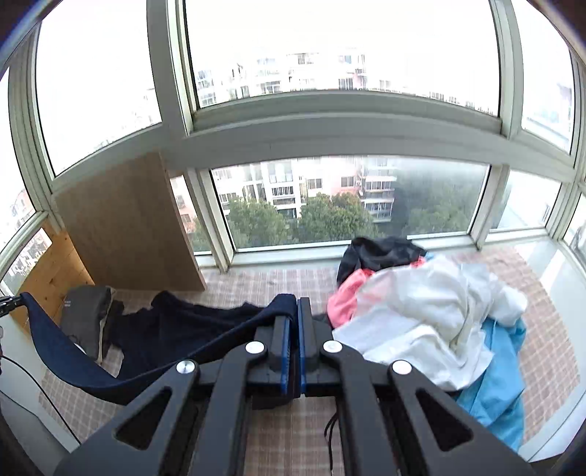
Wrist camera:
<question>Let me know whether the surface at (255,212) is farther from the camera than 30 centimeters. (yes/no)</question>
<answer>yes</answer>
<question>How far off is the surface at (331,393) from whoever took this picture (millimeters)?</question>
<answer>66 millimeters</answer>
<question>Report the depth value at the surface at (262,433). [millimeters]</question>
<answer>319 millimeters</answer>
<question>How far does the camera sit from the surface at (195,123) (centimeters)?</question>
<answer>42.1 centimeters</answer>
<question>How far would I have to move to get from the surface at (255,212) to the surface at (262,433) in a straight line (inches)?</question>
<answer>21.2 inches</answer>
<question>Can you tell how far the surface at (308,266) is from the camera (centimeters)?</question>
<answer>63.9 centimeters</answer>
